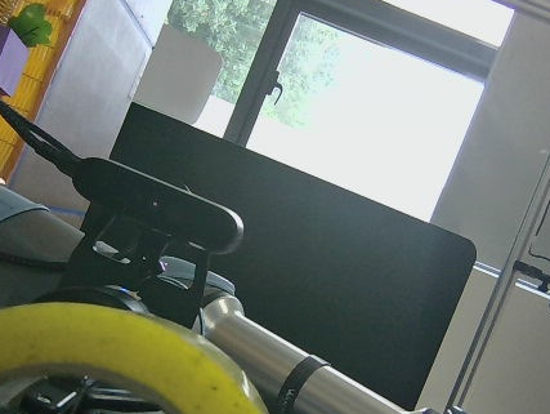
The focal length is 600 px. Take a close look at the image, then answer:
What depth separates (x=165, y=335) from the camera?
0.419ft

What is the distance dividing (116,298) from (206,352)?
15.7 centimetres

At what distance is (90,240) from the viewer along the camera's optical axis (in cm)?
31.7

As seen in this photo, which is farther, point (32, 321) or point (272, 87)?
point (272, 87)

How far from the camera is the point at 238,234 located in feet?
0.972

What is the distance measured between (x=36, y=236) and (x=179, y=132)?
73.90 inches

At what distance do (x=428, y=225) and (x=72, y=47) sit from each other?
64.16 inches

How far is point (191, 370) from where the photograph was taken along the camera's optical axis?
126 millimetres

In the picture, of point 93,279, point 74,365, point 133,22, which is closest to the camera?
point 74,365

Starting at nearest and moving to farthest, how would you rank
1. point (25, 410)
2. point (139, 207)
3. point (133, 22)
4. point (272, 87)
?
point (25, 410), point (139, 207), point (133, 22), point (272, 87)

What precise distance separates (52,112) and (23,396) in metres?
0.872

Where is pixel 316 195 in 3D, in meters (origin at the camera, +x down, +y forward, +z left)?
(-0.043, 2.249, -0.154)

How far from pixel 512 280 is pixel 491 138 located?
4.114ft

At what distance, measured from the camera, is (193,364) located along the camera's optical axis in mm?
126

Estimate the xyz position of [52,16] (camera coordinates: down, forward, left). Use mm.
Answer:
(-246, 779, 288)

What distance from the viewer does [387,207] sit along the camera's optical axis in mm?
2270

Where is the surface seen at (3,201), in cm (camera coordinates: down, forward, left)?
(-0.4, 40.8, 18.7)

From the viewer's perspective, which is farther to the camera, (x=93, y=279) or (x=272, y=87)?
(x=272, y=87)

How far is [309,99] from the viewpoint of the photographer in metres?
2.657

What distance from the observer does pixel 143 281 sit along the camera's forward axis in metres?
0.320

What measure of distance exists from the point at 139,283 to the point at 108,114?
0.971 m

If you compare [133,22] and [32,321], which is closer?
[32,321]

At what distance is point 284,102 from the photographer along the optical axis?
2.666 m
